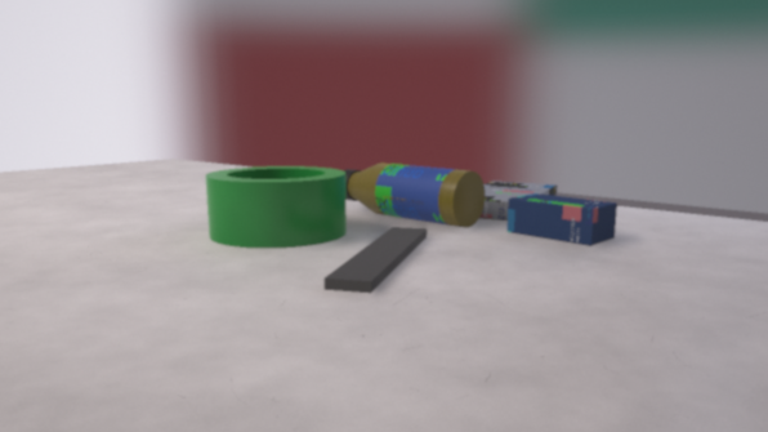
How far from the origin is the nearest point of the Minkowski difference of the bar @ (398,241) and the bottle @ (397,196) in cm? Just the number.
3
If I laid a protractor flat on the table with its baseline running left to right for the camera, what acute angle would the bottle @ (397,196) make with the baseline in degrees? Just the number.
42
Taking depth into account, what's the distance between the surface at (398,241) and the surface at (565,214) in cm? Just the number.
13
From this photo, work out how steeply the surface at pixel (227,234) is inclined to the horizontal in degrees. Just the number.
90
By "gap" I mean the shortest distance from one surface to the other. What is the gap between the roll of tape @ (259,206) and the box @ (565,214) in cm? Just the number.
13
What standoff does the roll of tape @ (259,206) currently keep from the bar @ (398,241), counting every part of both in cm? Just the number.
4
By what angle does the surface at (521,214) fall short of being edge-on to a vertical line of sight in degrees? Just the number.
0
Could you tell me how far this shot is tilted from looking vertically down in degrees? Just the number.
80
